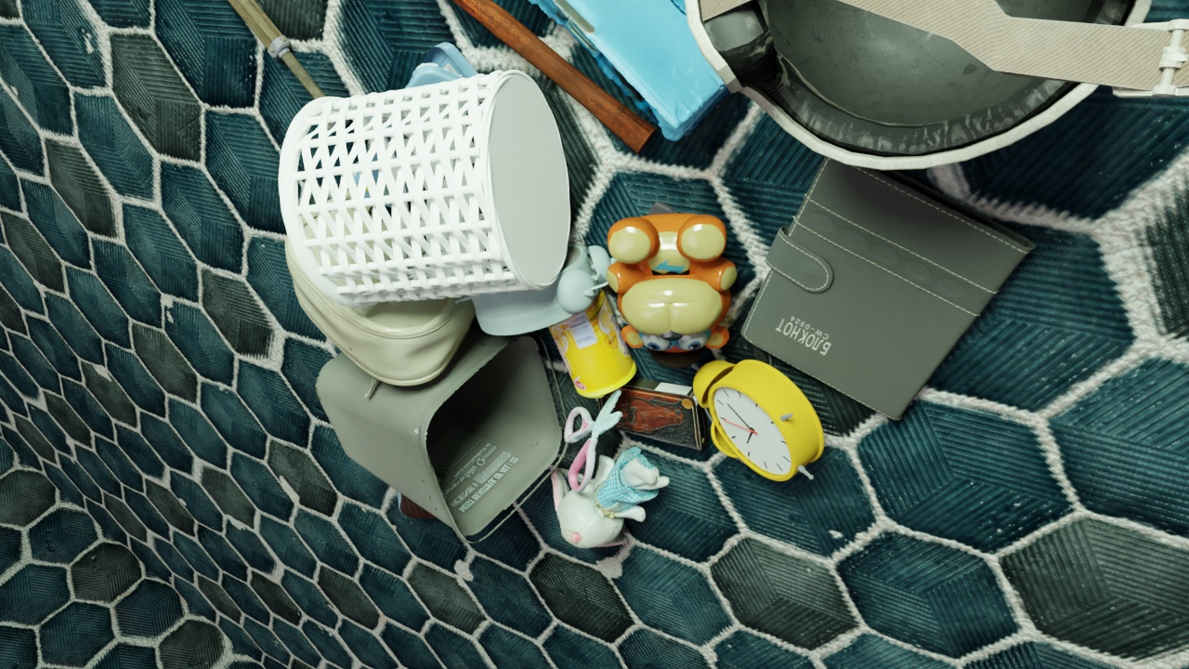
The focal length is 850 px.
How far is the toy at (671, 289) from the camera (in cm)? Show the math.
Edges: (673, 213), (674, 366)
Physical size ≈ 13.6 cm
Size in the image = √((674 - 673)² + (366 - 213)²) = 153 px
Depth = focal length · physical size / size in the image = 850 · 13.6 / 153 = 75.6 cm
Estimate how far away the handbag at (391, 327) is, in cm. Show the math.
Edges: (285, 253), (474, 318)
Physical size ≈ 21.5 cm
Size in the image = √((474 - 285)² + (318 - 253)²) = 200 px
Depth = focal length · physical size / size in the image = 850 · 21.5 / 200 = 91.4 cm
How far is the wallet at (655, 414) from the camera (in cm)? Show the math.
Edges: (617, 403), (702, 423)
Physical size ≈ 9.5 cm
Size in the image = √((702 - 617)² + (423 - 403)²) = 87 px
Depth = focal length · physical size / size in the image = 850 · 9.5 / 87 = 92.8 cm
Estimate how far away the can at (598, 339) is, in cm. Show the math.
Edges: (577, 314), (612, 392)
Physical size ≈ 8.8 cm
Size in the image = √((612 - 577)² + (392 - 314)²) = 85 px
Depth = focal length · physical size / size in the image = 850 · 8.8 / 85 = 88.0 cm
